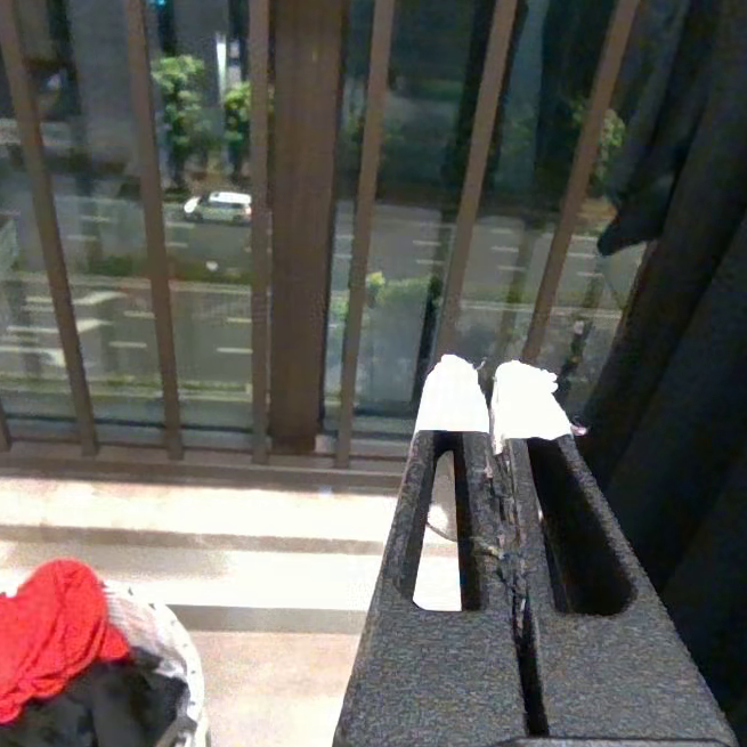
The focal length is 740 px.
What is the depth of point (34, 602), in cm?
84.7
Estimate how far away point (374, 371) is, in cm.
110.3
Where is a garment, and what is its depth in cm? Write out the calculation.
Pixel: (32, 636)
Edge pixels: (12, 596), (57, 692)
Span in pixels = sqrt((57 - 12)**2 + (692 - 596)**2) = 106 px
Physical span ~ 12.1 cm
Distance from the camera = focal length * physical span / span in pixels = 740 * 12.1 / 106 = 84.5 cm
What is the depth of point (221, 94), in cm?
83.6
